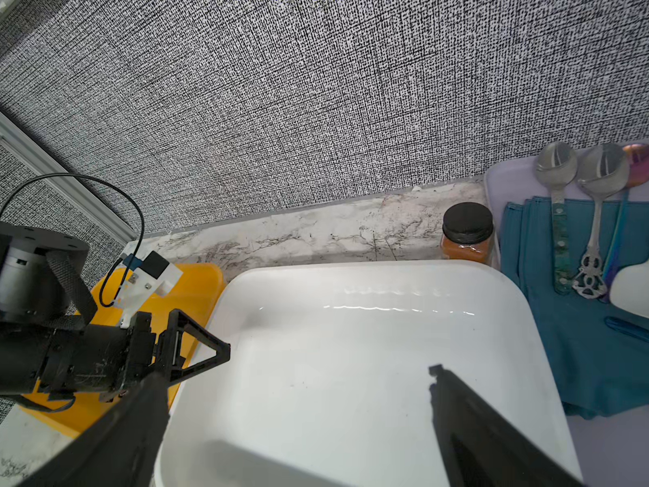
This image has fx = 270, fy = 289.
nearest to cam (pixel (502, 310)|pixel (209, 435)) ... pixel (502, 310)
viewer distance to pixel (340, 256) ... 0.459 m
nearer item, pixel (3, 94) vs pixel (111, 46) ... pixel (111, 46)
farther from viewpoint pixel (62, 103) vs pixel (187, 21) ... pixel (62, 103)
